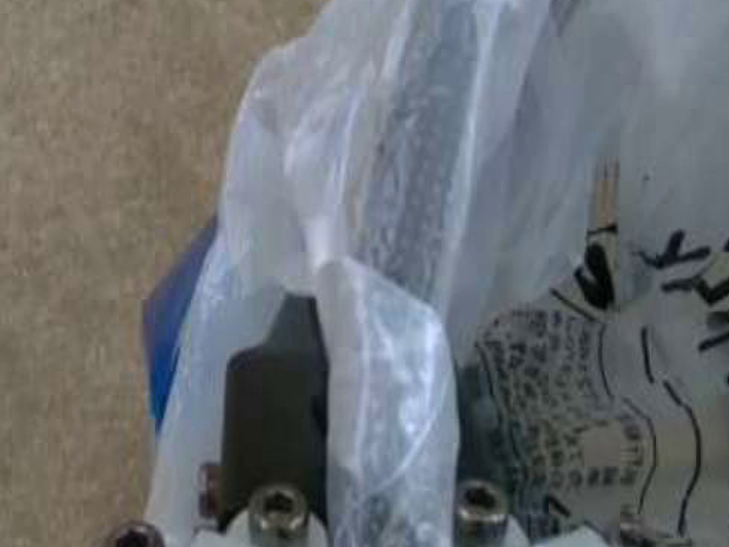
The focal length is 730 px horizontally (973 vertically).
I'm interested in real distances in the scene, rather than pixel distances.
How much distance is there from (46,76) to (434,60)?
1.087 feet

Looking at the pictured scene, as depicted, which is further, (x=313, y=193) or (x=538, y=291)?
(x=538, y=291)

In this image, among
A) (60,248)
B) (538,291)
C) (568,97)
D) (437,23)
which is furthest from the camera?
(60,248)

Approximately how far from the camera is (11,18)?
385 millimetres

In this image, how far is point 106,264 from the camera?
36.5 centimetres

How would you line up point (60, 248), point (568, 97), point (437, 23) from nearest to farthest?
point (437, 23) → point (568, 97) → point (60, 248)

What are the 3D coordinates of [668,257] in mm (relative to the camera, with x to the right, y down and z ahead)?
(94, -3, 244)

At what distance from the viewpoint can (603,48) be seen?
7.75 inches

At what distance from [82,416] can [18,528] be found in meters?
0.050

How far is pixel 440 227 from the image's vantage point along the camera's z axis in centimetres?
11.1

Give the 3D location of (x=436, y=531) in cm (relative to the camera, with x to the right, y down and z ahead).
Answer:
(0.9, 2.6, 9.9)

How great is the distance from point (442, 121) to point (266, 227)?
0.136 ft

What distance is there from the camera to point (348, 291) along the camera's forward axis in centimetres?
10.8

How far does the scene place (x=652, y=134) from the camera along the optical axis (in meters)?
0.220

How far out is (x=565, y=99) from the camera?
0.650 feet

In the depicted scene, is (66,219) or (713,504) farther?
(66,219)

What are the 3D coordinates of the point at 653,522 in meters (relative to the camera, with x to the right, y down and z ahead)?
(0.099, 0.065, 0.262)

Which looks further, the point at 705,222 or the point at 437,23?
the point at 705,222

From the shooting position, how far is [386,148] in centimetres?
11.3

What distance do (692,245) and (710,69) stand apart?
4.6 cm

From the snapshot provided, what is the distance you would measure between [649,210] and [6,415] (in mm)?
282

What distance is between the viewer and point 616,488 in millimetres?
266

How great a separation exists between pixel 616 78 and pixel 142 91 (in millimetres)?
277
